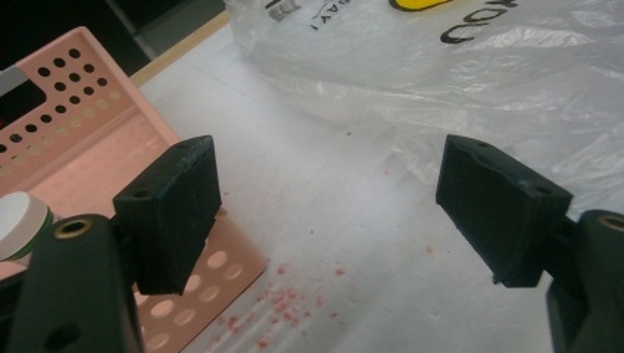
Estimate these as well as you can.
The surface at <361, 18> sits 304 mm from the camera.
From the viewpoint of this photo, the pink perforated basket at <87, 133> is 315 mm away.
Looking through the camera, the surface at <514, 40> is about 225 mm away.
